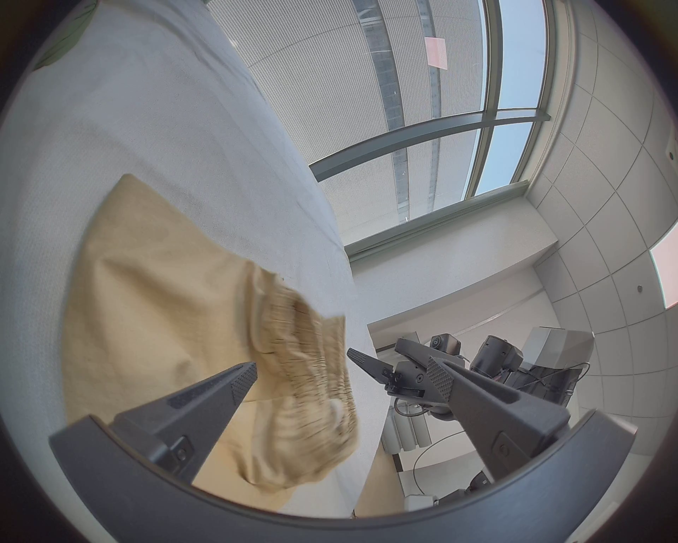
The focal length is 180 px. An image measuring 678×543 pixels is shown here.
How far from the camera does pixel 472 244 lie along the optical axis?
1774 mm

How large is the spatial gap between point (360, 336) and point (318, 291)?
1.185ft

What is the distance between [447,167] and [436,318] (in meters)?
1.858

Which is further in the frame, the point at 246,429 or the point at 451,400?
the point at 246,429

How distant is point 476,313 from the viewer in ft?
7.020

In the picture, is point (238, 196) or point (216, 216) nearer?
point (216, 216)

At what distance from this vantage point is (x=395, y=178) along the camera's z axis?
1.458 meters

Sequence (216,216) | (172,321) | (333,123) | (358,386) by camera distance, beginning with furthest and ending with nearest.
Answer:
(333,123) → (358,386) → (216,216) → (172,321)

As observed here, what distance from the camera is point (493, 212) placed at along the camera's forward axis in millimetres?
1786

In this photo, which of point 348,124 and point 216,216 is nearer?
point 216,216

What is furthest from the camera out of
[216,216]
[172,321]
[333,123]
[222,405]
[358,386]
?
[333,123]

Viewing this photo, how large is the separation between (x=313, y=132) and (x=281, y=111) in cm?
25.7

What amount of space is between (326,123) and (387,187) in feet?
2.540

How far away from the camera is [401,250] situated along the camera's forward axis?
6.514 feet

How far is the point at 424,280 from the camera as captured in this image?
1836 mm

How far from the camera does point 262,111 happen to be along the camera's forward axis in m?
0.523

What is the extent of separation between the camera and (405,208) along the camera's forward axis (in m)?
1.824

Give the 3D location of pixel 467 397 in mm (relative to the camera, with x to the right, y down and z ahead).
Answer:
(52, 50, 55)

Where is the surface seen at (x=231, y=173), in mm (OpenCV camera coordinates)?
(-172, -159, 245)

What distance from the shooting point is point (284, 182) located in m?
0.490

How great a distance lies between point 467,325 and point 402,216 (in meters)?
1.722

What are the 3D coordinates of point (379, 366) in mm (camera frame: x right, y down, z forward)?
(55, 126, 224)

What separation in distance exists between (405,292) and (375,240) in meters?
0.636
